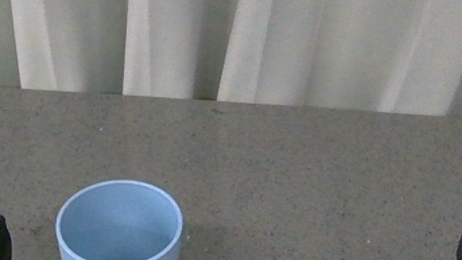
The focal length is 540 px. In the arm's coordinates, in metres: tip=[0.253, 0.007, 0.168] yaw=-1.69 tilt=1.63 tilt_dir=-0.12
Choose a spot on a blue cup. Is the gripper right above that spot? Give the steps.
Blue cup: pixel (119, 229)
Where the gripper would land: below the image
Gap right in the image ≈ -0.048 m
Gap up in the image ≈ 0.229 m
Image right, in the arm's axes = (cos(yaw), sin(yaw)) = (cos(-1.69), sin(-1.69)) = (-0.119, -0.993)
Image up, in the arm's axes = (-sin(yaw), cos(yaw)) = (0.993, -0.119)
Move = gap right × image right + gap up × image up = -0.048 × (-0.119, -0.993) + 0.229 × (0.993, -0.119) = (0.233, 0.020) m
Target = tip + move = (0.253, 0.007) + (0.233, 0.020) = (0.486, 0.027) m
Distance to move = √(0.233² + 0.020²) = 0.234 m
Lined up (within 0.02 m)? 0.234 ≥ 0.02, so no
